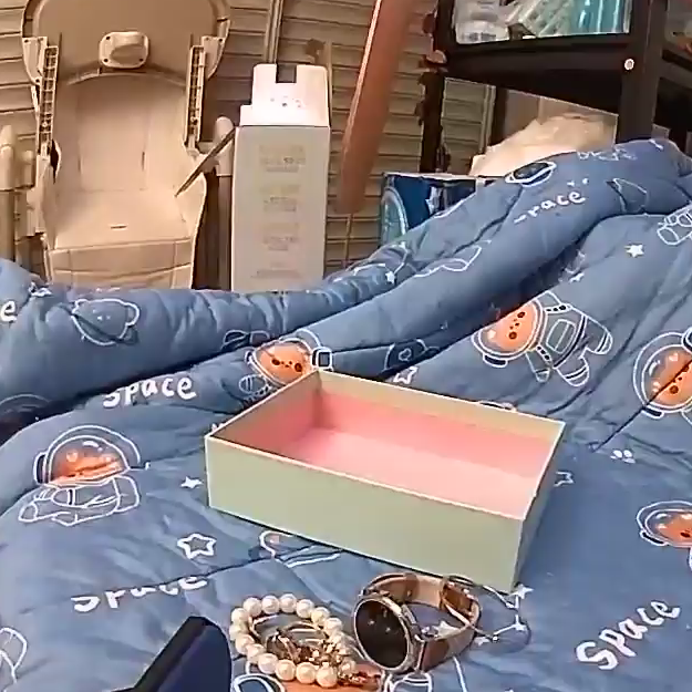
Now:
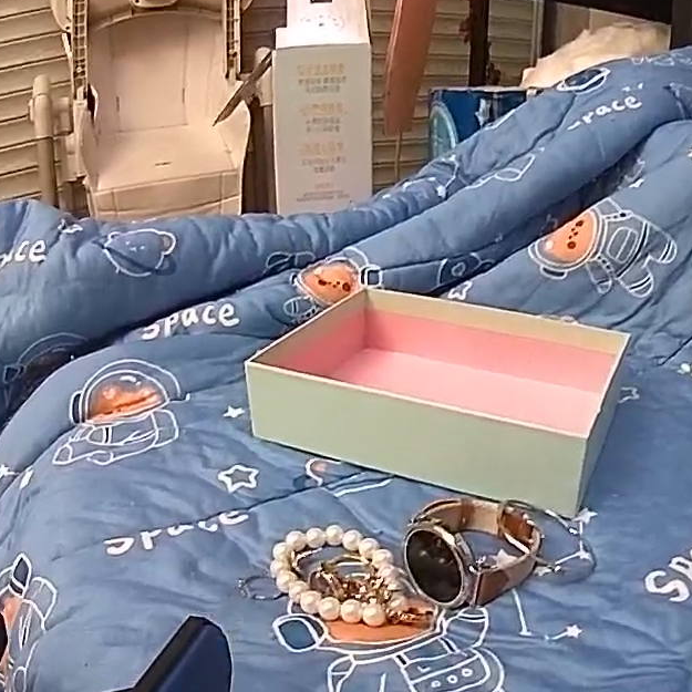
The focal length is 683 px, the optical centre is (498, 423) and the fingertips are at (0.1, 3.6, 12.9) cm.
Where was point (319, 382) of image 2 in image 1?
[273, 459]
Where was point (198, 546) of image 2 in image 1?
[160, 608]
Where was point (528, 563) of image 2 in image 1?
[468, 633]
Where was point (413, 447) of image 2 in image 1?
[360, 524]
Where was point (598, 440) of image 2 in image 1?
[533, 521]
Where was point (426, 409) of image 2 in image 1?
[373, 488]
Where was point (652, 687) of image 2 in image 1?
out of view
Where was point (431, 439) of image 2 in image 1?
[377, 516]
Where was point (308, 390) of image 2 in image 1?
[263, 466]
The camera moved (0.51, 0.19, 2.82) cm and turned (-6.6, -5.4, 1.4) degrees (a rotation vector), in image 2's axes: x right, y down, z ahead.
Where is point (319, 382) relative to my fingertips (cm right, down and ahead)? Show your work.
In image 1: (273, 459)
Lens distortion: too large to triangulate
Depth ≈ 36.0 cm
Right of the camera ≈ -9.7 cm
Down from the camera ≈ -2.2 cm
From the fingertips = (right, down, depth) - fingertips = (-9.7, -2.2, 36.0) - (0.1, 3.6, 12.9) = (-9.8, -5.8, 23.1) cm
Is that point where the fingertips would close? no
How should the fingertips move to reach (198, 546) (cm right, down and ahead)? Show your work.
In image 1: (160, 608)
Lens distortion: too large to triangulate
Depth ≈ 29.8 cm
Right of the camera ≈ -14.2 cm
Down from the camera ≈ 5.9 cm
From the fingertips = (right, down, depth) - fingertips = (-14.2, 5.9, 29.8) - (0.1, 3.6, 12.9) = (-14.3, 2.3, 16.9) cm
Is that point where the fingertips would close? no
